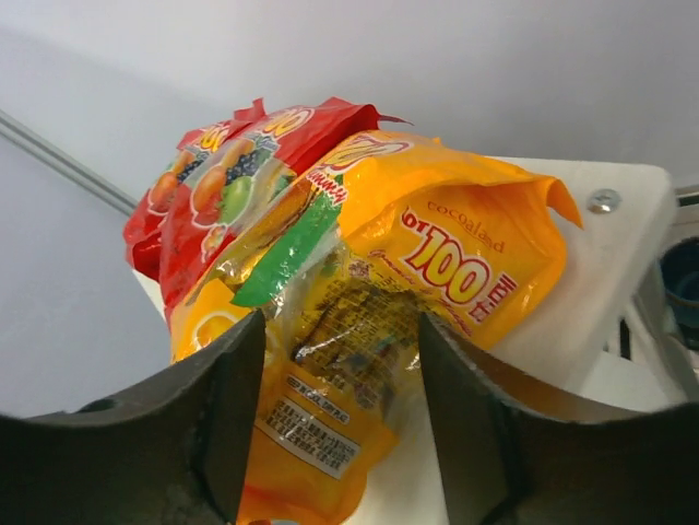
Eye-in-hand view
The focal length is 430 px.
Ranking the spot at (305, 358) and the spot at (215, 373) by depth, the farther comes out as the spot at (305, 358).
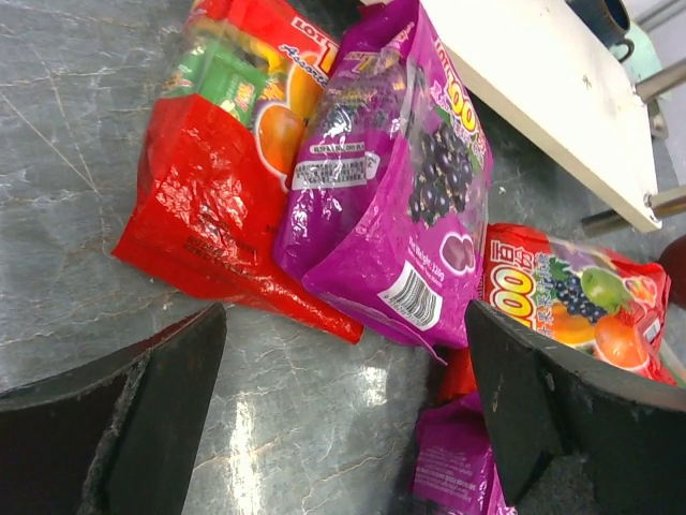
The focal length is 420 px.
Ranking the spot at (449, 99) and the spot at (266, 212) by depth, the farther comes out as the spot at (449, 99).
